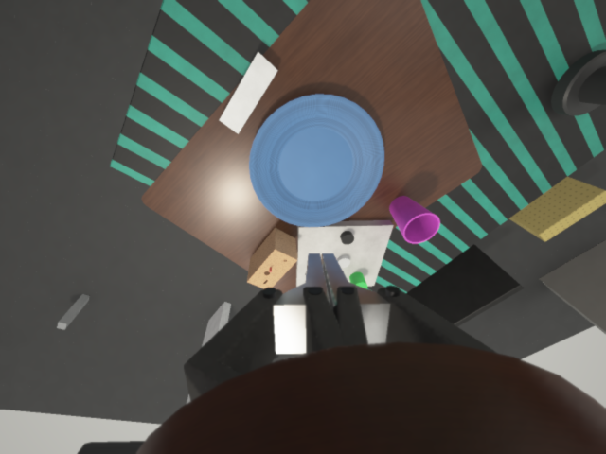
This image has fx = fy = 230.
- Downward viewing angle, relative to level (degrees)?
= 55
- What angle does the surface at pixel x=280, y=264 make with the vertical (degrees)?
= 89
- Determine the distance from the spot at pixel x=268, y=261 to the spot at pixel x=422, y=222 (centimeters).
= 31
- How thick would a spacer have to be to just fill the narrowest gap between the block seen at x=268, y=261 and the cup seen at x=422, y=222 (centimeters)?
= 20
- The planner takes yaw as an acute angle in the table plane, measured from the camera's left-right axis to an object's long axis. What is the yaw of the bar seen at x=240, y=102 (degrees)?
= 51
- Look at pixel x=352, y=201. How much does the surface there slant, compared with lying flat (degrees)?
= 26
